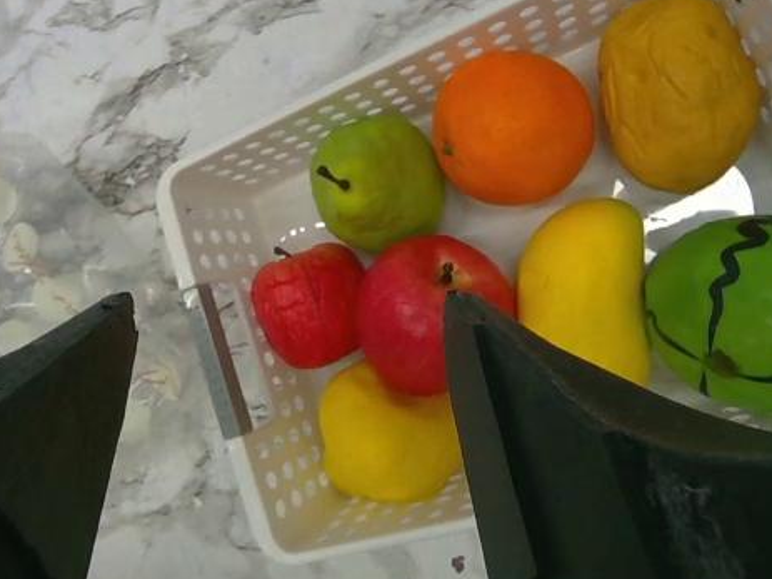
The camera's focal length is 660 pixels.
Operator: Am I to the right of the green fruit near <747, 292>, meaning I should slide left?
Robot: no
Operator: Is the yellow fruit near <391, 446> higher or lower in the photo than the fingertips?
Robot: lower
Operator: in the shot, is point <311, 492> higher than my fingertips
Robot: no
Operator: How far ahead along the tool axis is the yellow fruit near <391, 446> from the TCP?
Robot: 1.6 in
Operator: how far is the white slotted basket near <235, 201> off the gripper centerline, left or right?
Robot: left: 1.7 in
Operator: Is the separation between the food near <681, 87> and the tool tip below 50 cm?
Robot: yes
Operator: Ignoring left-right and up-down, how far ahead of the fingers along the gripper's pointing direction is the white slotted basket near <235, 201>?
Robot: 7.6 in
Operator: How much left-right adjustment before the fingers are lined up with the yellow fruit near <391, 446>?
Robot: right: 1.6 in
